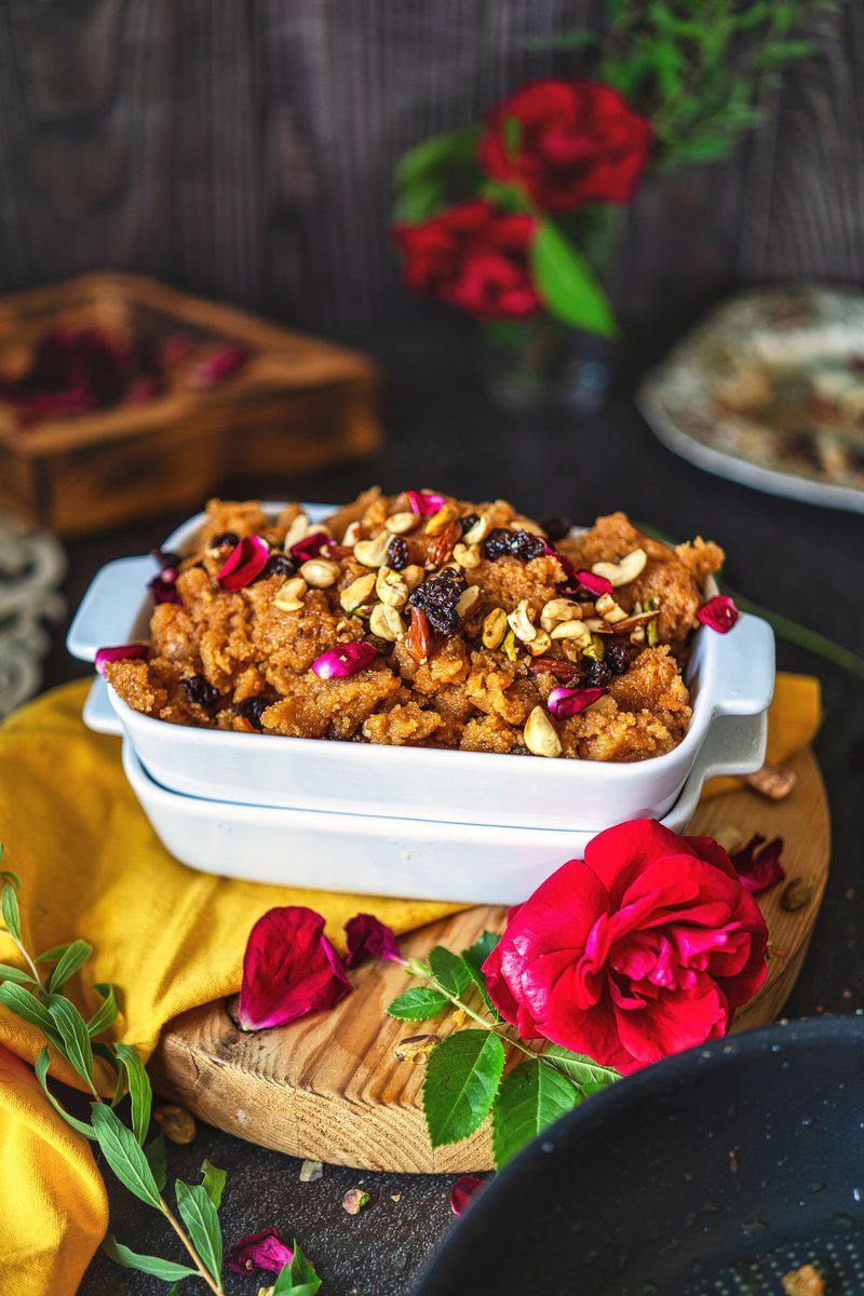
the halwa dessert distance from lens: 0.560 m.
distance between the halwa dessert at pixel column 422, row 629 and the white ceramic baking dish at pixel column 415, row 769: 0.043 m.
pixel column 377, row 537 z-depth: 0.595 m.
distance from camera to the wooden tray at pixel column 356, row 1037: 0.555 m.
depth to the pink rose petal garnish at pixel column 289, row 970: 0.565 m.
